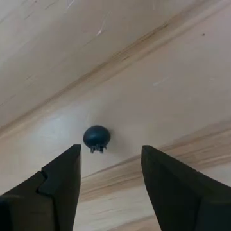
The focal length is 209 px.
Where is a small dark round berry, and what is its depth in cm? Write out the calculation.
Pixel: (96, 136)
Opposite edges: (83, 139), (110, 139)
Span in pixels = 110 − 83 = 27 px
Real span ≈ 1.6 cm
Depth = focal length × real span ÷ span in pixels = 209 × 1.6 ÷ 27 = 12.4 cm
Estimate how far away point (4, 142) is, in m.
0.17
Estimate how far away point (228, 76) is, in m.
0.12
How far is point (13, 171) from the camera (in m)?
0.18
